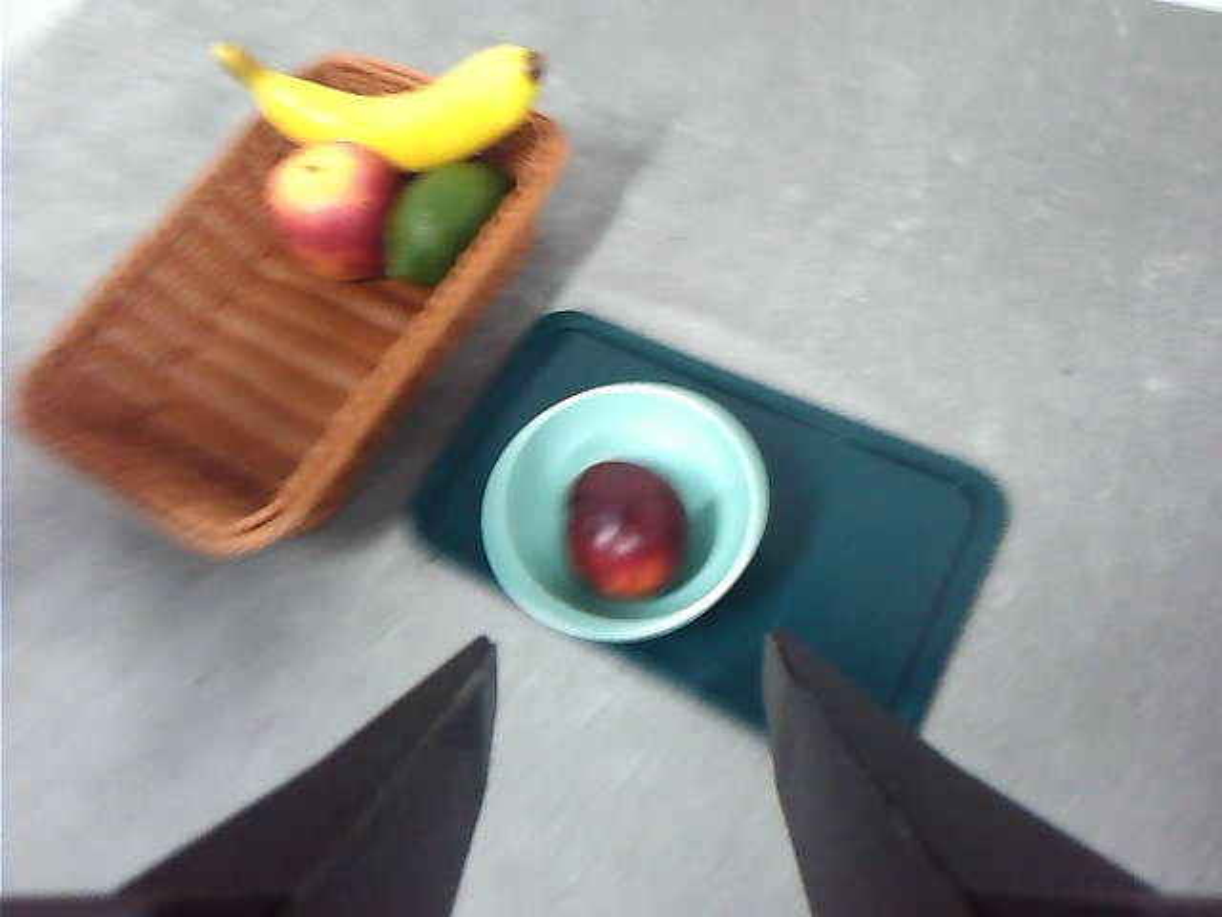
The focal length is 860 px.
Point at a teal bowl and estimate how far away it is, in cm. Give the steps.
Location: (531, 501)
Opposite edges: (482, 512), (766, 512)
Size in the image = 766 − 482 = 284 px
Real size ≈ 12.6 cm
Distance from the camera = focal length × real size / size in the image = 860 × 12.6 / 284 = 38.2 cm
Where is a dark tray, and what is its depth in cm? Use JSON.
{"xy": [871, 526], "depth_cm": 41.2}
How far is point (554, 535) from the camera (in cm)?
41.4
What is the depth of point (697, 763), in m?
0.379
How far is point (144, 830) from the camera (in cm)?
40.0
